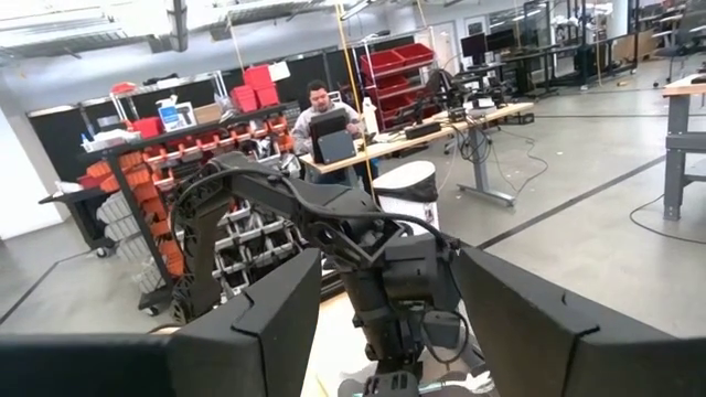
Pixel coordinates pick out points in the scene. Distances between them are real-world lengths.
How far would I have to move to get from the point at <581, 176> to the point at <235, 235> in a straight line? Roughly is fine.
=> 10 feet
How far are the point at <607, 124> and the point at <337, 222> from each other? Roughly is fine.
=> 16 feet
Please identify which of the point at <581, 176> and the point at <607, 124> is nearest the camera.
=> the point at <581, 176>
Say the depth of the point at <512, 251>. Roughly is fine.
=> 8 feet
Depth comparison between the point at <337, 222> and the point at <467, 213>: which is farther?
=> the point at <467, 213>
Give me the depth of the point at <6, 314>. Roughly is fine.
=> 10 feet
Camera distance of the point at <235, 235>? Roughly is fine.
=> 7 feet
